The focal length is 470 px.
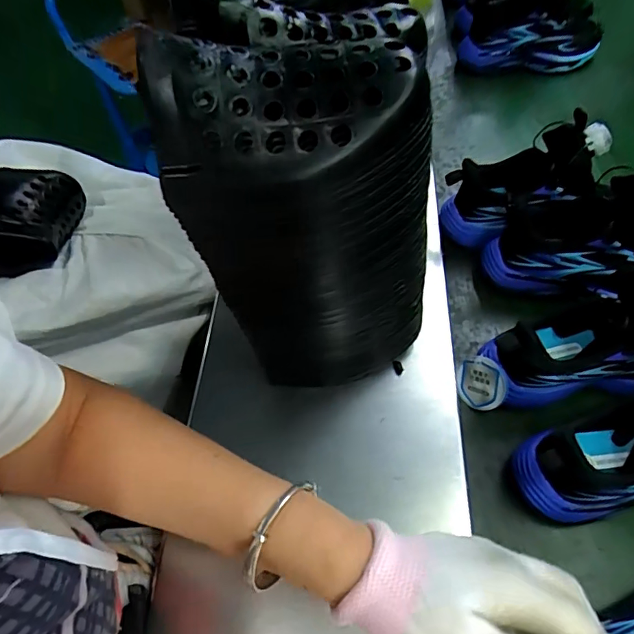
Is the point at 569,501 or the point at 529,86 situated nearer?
the point at 569,501

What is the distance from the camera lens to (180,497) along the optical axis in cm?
26.2

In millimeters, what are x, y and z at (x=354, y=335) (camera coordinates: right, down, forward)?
(30, 15, 373)

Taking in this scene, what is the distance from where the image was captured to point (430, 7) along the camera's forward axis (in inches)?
26.74

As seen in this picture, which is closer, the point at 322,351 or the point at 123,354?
the point at 322,351

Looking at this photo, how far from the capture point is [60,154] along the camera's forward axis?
73.4cm

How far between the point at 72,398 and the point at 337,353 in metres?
0.198

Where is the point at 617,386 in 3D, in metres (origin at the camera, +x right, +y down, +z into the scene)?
(0.262, 0.061, 0.409)

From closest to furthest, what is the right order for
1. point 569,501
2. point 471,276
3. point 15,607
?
point 15,607 < point 569,501 < point 471,276

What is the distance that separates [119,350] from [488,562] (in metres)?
0.469

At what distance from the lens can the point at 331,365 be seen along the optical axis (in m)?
0.406

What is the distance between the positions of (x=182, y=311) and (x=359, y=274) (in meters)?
0.303

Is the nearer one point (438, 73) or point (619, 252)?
point (619, 252)

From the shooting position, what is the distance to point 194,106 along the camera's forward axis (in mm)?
233

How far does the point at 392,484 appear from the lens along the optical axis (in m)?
0.381

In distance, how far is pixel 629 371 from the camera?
0.397 meters

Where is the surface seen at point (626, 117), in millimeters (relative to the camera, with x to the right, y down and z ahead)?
(442, -284, 669)

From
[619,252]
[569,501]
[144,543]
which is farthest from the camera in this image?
[619,252]

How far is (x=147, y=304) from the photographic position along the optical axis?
50.9cm

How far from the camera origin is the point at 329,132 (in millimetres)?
238

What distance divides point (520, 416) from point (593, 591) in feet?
0.461

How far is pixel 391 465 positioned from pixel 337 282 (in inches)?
6.74

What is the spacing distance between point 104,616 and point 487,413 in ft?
1.097
